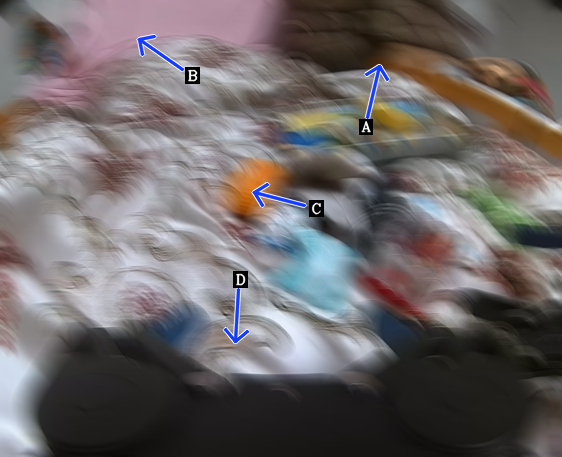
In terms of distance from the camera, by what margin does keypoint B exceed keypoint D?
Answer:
Roughly 398mm.
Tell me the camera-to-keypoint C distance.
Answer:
Roughly 291mm.
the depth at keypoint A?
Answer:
672mm, roughly.
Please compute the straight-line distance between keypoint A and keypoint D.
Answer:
I'd say 883mm.
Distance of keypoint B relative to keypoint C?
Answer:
Close to 819mm.
